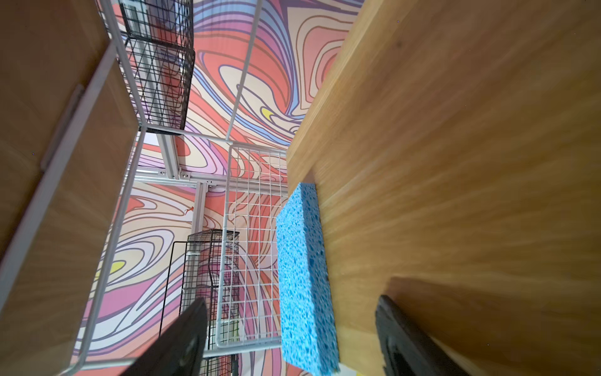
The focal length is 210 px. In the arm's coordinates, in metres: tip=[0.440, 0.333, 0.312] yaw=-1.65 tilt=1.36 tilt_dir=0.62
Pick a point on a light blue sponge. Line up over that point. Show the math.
Light blue sponge: pixel (310, 346)
Where the gripper would land: (365, 303)
Error right in the image ≈ -0.043 m
Error up in the image ≈ -0.026 m
Image right, in the arm's axes = (cos(yaw), sin(yaw)) = (cos(-1.65), sin(-1.65)) = (-0.079, -0.997)
Image up, in the arm's axes = (-sin(yaw), cos(yaw)) = (0.997, -0.079)
Move = error right × image right + error up × image up = -0.043 × (-0.079, -0.997) + (-0.026) × (0.997, -0.079) = (-0.023, 0.045) m
Goal = tip + move = (0.440, 0.333) + (-0.023, 0.045) = (0.417, 0.378) m
Length of the move = √((-0.023)² + 0.045²) = 0.051 m
Lined up already (within 0.02 m)? 0.051 ≥ 0.02, so no
